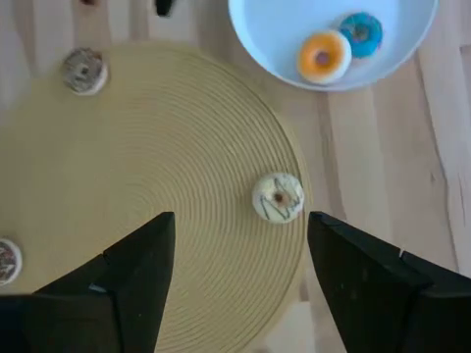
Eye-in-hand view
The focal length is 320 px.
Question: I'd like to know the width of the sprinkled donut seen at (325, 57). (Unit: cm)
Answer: 4.7

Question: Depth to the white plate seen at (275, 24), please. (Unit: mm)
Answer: 328

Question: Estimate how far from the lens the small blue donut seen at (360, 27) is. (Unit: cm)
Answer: 30.3

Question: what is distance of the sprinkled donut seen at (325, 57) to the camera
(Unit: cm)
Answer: 29.8

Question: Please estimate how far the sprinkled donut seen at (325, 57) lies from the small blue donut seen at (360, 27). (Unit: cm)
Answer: 4.7

